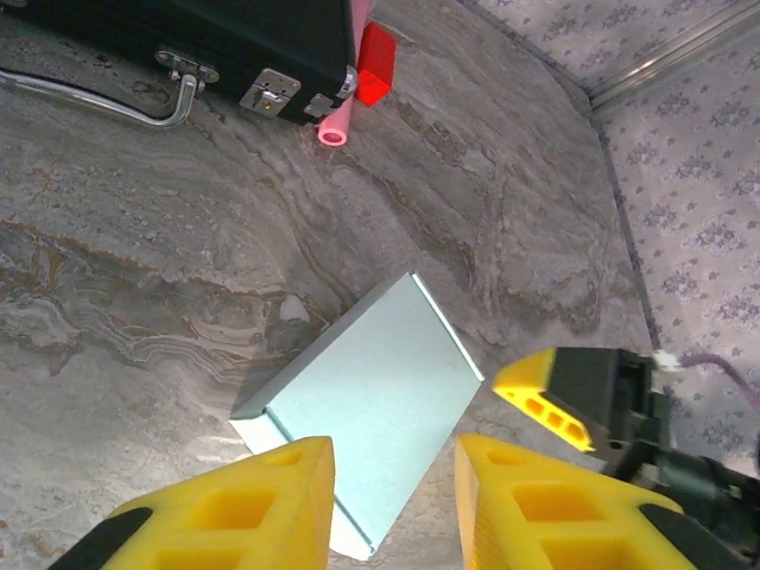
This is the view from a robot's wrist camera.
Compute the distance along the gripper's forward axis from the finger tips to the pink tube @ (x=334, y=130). Roughly 29.8 centimeters
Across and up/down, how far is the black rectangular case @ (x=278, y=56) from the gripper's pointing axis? Left: 6.9 centimeters, up: 7.6 centimeters
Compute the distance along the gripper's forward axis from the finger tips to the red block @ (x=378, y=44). Roughly 37.7 centimeters
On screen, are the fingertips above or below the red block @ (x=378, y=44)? Below
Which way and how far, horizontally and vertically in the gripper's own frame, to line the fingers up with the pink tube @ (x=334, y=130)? Left: 4.4 centimeters, up: 2.6 centimeters
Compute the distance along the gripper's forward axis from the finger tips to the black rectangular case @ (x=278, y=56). Roughly 24.2 centimeters
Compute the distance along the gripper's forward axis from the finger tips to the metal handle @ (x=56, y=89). Roughly 19.1 centimeters
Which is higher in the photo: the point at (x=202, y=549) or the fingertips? The fingertips
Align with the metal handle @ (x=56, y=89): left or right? Left
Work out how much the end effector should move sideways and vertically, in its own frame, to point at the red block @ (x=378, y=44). Left: 1.2 centimeters, up: 8.7 centimeters
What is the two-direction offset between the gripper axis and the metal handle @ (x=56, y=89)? Left: 17.6 centimeters, up: 6.0 centimeters
